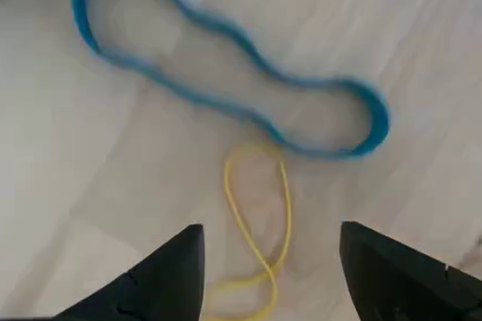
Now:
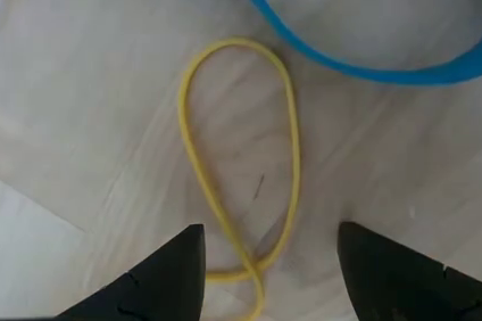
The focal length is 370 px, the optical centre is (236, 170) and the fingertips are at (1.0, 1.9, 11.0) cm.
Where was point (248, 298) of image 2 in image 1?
[266, 293]
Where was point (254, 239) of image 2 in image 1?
[267, 251]
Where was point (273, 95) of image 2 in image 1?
[273, 171]
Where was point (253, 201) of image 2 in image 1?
[266, 228]
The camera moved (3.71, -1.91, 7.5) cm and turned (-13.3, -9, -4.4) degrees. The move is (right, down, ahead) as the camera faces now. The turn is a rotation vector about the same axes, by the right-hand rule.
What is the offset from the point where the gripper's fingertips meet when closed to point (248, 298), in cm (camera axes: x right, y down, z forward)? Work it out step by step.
Same point in image 1: (266, 293)
Lens distortion: small
With the camera's turn undone = (266, 293) rotated by (13.3, 9, 4.4) degrees = (317, 209)
Parallax in y = 209 − 298 = -89 px
Pixels from centre = 209 − 170 = 39 px
Depth = (focal length × move down − pixels from centre × move ahead) / parallax = (370 × (-1.91) − 39 × 7.5) / (-89) = (-706.7 − 292.5) / (-89) = -999.2 / (-89) = 11.2 cm
Right of the camera = (x − centre x) × depth / focal length = (248 − 236) × 11.2 / 370 = 0.4 cm
Down from the camera = (y − centre y) × depth / focal length = (298 − 170) × 11.2 / 370 = 3.9 cm
Offset = (right, down, depth) − fingertips = (0.4, 3.9, 11.2) − (1.0, 1.9, 11.0) = (-0.6, 2.0, 0.2) cm
If I closed now, would that point be between the fingertips? no
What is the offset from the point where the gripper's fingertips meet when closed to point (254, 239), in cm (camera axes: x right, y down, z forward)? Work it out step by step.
Same point in image 1: (267, 251)
Lens distortion: small
With the camera's turn undone = (267, 251) rotated by (13.3, 9, 4.4) degrees = (322, 169)
Parallax in y = 169 − 239 = -70 px
Pixels from centre = 169 − 170 = -1 px
Depth = (focal length × move down − pixels from centre × move ahead) / parallax = (370 × (-1.91) − (-1) × 7.5) / (-70) = (-706.7 − (-7.5)) / (-70) = -699.2 / (-70) = 10.0 cm
Right of the camera = (x − centre x) × depth / focal length = (254 − 236) × 10.0 / 370 = 0.5 cm
Down from the camera = (y − centre y) × depth / focal length = (239 − 170) × 10.0 / 370 = 1.9 cm
Offset = (right, down, depth) − fingertips = (0.5, 1.9, 10.0) − (1.0, 1.9, 11.0) = (-0.5, 0.0, -1.0) cm
If I closed now, would that point be between the fingertips? yes
